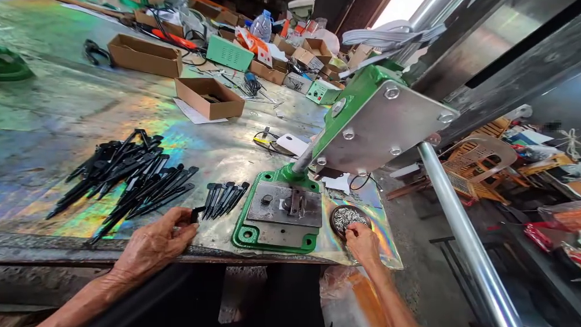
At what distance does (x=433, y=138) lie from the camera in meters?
0.209

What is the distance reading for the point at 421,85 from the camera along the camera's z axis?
4.74 inches

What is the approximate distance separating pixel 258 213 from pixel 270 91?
2.380 ft

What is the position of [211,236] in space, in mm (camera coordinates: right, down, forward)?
(-138, 173, 346)

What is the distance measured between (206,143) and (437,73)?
48.8 cm

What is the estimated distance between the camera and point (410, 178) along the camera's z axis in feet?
5.795

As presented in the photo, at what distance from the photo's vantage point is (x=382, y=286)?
27.0 cm

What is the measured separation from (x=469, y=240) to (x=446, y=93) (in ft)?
0.506

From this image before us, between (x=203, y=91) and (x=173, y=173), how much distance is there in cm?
38.2

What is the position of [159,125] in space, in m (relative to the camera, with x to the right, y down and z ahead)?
(-0.308, -0.120, 0.488)

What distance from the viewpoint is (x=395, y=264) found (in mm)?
409

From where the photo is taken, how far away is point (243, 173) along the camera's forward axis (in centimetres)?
46.6

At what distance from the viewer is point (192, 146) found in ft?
1.552

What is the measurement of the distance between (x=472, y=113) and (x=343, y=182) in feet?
4.071

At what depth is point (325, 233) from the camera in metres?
0.415

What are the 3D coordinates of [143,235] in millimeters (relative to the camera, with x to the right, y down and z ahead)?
(-179, 119, 252)

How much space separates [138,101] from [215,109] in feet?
0.605

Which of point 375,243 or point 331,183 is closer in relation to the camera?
point 375,243

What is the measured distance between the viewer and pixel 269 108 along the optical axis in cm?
72.8
